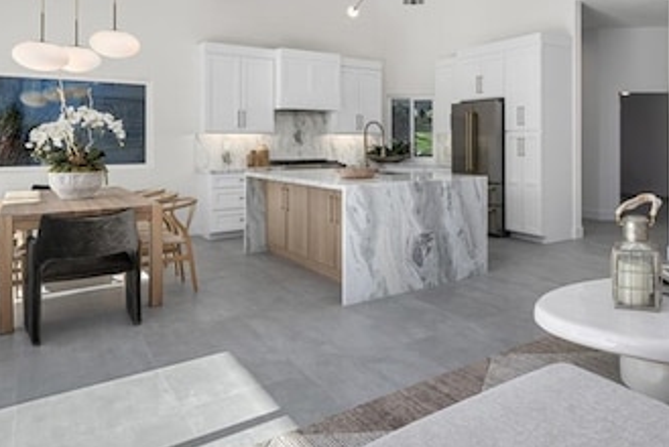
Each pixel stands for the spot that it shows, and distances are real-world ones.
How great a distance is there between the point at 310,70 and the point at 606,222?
471 centimetres

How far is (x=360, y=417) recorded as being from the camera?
8.32 feet

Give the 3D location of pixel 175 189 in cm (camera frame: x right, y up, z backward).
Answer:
(-186, 47, -758)

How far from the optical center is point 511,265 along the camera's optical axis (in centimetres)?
516

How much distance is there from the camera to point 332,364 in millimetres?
3137

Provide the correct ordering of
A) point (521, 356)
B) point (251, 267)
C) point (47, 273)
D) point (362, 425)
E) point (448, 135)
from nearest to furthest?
point (362, 425) → point (521, 356) → point (47, 273) → point (251, 267) → point (448, 135)

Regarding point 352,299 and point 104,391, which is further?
point 352,299

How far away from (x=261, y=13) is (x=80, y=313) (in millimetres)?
4990

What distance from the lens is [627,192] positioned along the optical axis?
9.61 meters

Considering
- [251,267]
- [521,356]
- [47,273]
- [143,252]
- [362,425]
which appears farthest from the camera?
[251,267]

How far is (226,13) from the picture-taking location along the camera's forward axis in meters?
7.66

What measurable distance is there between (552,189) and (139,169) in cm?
490

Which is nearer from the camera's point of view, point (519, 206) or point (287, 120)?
point (519, 206)

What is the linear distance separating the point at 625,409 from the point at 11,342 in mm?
3635

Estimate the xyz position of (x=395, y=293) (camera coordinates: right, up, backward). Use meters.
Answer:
(0.49, -0.51, -4.38)

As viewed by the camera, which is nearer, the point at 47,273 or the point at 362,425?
the point at 362,425

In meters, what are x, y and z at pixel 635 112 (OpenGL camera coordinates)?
(5.69, 2.06, -9.71)

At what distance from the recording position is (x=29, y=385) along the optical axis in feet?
10.6

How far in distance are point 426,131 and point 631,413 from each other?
779cm

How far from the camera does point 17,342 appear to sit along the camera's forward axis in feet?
12.8

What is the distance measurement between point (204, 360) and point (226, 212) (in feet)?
14.1

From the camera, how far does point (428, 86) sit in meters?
8.47

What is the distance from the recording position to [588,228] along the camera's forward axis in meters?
7.07
